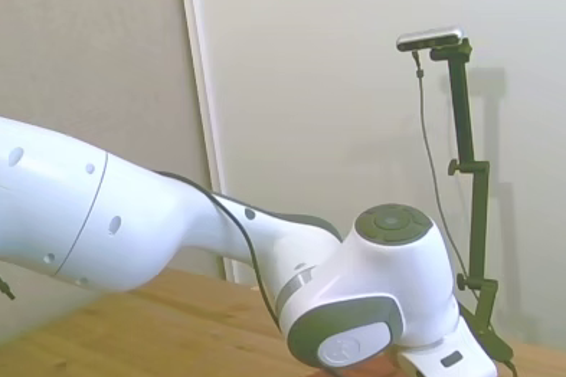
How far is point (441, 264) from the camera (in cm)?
52.5
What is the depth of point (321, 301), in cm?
51.9
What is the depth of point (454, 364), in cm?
55.4
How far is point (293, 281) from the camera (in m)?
0.555
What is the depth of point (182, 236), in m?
0.471
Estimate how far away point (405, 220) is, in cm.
52.0
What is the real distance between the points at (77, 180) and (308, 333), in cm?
24.6
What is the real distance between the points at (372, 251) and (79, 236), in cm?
25.1
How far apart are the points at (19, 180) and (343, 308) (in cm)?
29.1
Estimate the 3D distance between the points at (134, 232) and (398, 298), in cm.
25.1
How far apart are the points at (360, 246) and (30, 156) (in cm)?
28.8
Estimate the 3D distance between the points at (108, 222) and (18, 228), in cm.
6.2
